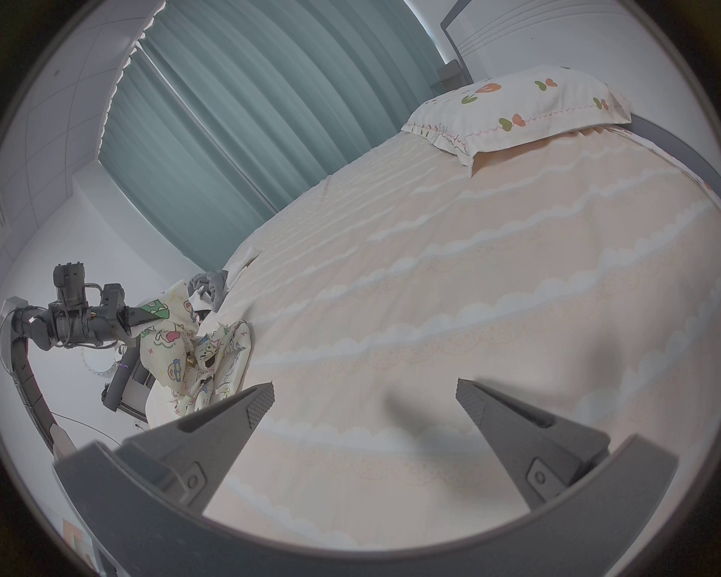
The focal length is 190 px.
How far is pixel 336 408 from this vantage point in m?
0.138

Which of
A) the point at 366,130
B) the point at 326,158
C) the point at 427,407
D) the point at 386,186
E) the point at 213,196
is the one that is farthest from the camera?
the point at 213,196

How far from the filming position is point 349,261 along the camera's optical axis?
0.259 meters

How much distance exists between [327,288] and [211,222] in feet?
7.193

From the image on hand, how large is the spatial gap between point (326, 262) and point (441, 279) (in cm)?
19.0

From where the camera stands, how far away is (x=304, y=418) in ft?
0.480

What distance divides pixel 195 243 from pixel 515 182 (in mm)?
2818

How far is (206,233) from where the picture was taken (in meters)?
1.783

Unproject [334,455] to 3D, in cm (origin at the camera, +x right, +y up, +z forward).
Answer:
(-1.9, -11.9, 11.3)

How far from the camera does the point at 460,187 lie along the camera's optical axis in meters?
0.224

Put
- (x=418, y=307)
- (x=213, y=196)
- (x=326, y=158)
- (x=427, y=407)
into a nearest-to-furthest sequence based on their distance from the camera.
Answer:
(x=427, y=407) → (x=418, y=307) → (x=326, y=158) → (x=213, y=196)

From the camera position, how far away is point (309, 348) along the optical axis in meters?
0.198

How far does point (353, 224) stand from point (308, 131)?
1285 mm

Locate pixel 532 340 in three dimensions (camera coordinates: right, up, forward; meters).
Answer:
(0.103, -0.031, 0.090)

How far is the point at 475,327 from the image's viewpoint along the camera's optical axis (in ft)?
0.385

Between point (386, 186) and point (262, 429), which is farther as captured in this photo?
point (386, 186)

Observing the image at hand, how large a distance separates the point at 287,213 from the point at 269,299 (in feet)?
2.561

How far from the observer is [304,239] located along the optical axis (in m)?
0.453

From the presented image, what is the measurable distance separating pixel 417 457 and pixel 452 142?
39.6 centimetres

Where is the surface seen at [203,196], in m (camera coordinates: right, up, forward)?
(-1.511, 0.893, 1.450)

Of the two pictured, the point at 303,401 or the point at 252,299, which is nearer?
the point at 303,401

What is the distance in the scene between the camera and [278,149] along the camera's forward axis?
3.888 ft

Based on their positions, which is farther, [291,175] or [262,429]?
[291,175]
